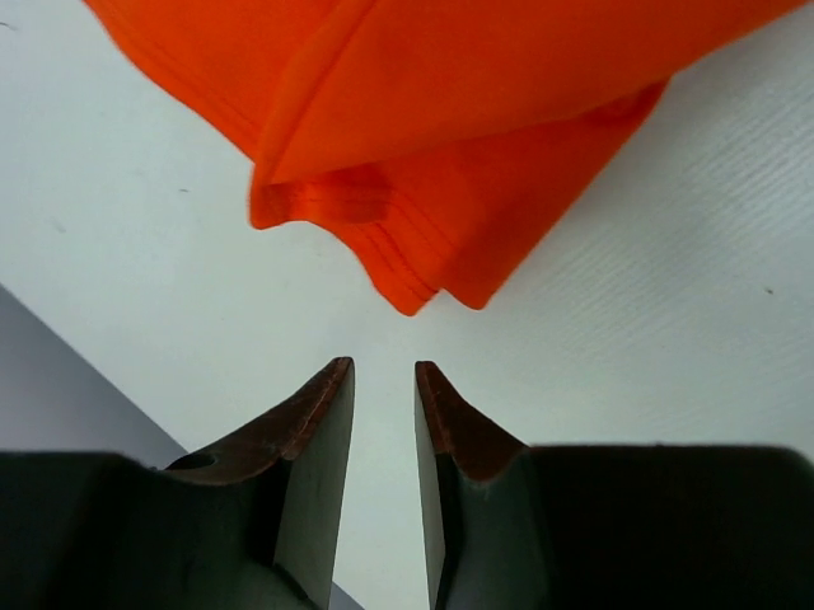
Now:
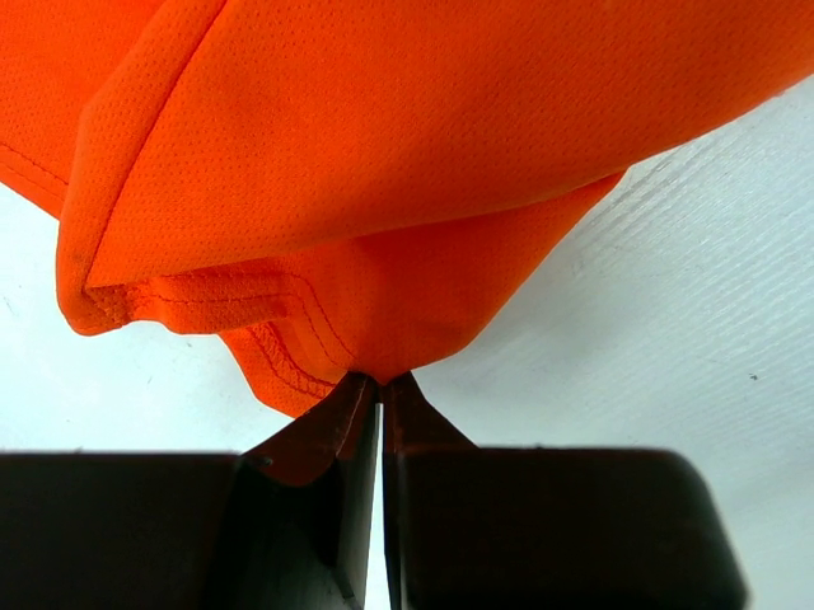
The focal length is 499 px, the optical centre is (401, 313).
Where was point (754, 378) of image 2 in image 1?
[770, 292]
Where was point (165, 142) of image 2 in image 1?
[333, 83]
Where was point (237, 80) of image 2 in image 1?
[380, 44]
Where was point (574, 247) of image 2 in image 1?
[612, 177]
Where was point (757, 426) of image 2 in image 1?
[772, 343]
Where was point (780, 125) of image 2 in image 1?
[773, 76]
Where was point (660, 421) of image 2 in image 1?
[686, 335]
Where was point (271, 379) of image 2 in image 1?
[377, 279]
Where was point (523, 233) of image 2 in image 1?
[568, 157]
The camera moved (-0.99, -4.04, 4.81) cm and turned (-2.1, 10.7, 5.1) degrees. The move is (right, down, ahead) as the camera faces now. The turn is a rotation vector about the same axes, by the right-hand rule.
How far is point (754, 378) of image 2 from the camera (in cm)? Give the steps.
Same point in image 1: (770, 292)
Lens distortion: small
With the camera's turn undone = (770, 292) rotated by (2.1, -10.7, -5.1) degrees = (639, 251)
Shift in y = 251 − 378 = -127 px
Pixels from centre = 251 − 313 = -62 px
Depth = (focal length × move down − pixels from centre × move ahead) ÷ shift = (499 × (-4.04) − (-62) × 4.81) ÷ (-127) = (-2015.96 − (-298.22)) ÷ (-127) = -1717.74 ÷ (-127) = 13.5 cm
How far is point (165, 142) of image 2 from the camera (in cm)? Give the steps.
Same point in image 1: (333, 83)
Lens distortion: small
With the camera's turn undone = (333, 83) rotated by (2.1, -10.7, -5.1) degrees = (209, 60)
Shift in y = 60 − 142 = -82 px
Pixels from centre = 60 − 313 = -253 px
Depth = (focal length × move down − pixels from centre × move ahead) ÷ shift = (499 × (-4.04) − (-253) × 4.81) ÷ (-82) = (-2015.96 − (-1216.93)) ÷ (-82) = -799.03 ÷ (-82) = 9.7 cm
